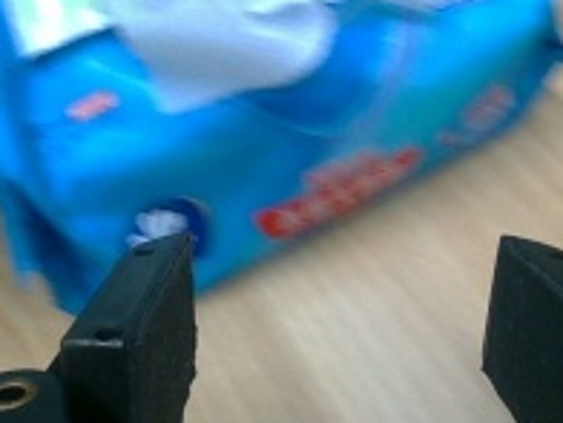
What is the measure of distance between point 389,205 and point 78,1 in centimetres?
12.3

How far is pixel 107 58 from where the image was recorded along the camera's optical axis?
17.6cm

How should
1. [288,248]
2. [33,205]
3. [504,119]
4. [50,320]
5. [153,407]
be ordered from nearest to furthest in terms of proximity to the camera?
[153,407] → [33,205] → [50,320] → [288,248] → [504,119]

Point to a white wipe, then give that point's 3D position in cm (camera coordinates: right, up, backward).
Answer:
(248, 21), at (-0.9, 5.2, -17.7)

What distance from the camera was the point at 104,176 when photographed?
0.166m

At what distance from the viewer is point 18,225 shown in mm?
165

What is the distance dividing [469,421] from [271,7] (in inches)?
5.18

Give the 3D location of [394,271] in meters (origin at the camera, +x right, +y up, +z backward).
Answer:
(0.038, -0.021, -0.211)

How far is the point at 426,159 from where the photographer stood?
0.224 m

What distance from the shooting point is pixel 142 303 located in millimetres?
72

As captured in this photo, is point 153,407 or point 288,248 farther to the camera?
point 288,248

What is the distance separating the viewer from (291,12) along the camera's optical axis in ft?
0.593

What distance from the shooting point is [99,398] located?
0.215 feet

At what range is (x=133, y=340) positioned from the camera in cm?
6.6

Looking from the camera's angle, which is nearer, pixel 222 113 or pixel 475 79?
pixel 222 113

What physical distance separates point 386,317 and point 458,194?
6.3 cm

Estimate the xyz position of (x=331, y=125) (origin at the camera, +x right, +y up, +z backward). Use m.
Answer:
(0.015, 0.026, -0.190)
